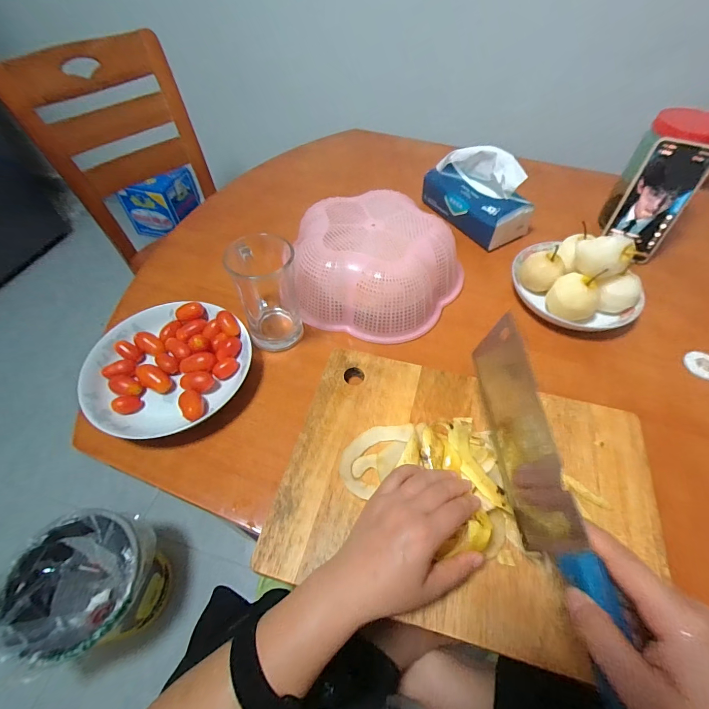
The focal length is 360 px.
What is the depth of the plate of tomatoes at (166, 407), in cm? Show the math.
Edge pixels: (79, 370), (249, 370)
True size ≈ 20.6 cm
Size in pixels = 249 - 79 = 170 px
Distance from the camera = focal length * true size / size in pixels = 360 * 20.6 / 170 = 43.6 cm
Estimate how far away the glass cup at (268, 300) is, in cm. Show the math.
Edge pixels: (249, 235), (292, 347)
True size ≈ 15.0 cm
Size in pixels = sqrt((292 - 249)^2 + (347 - 235)^2) = 120 px
Distance from the camera = focal length * true size / size in pixels = 360 * 15.0 / 120 = 45.0 cm
